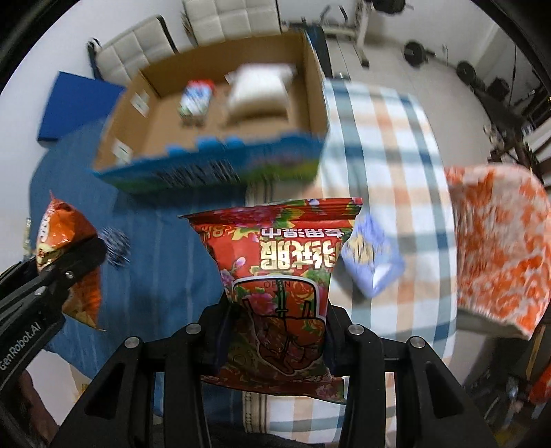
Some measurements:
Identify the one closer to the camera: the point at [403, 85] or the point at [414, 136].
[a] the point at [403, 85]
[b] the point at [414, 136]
b
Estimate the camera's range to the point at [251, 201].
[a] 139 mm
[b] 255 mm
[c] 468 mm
b
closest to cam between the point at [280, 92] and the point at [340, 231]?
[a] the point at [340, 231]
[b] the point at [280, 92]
a
